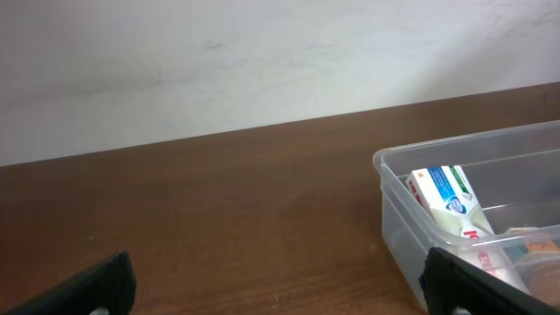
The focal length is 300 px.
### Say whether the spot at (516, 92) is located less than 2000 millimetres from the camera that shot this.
yes

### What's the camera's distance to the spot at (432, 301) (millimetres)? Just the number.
89

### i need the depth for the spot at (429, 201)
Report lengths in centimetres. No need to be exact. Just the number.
27

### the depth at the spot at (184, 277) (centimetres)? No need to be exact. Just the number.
31

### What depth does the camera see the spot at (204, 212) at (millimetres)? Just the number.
398

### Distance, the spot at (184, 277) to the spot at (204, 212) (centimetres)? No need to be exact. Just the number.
10

